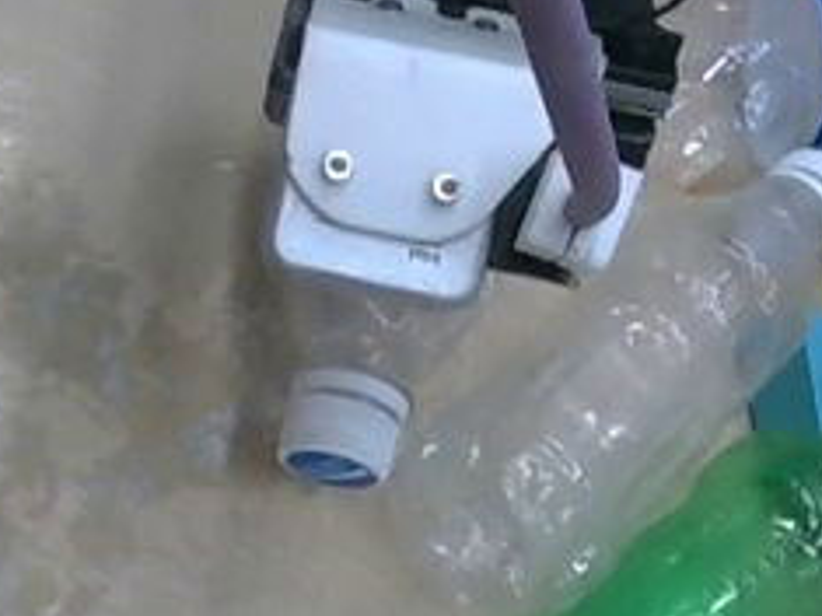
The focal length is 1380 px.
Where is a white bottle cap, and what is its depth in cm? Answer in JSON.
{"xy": [341, 418], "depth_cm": 36.5}
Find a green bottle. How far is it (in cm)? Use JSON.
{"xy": [778, 554], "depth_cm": 38.3}
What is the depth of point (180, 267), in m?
0.391
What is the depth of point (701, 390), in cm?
40.2
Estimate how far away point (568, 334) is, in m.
0.393
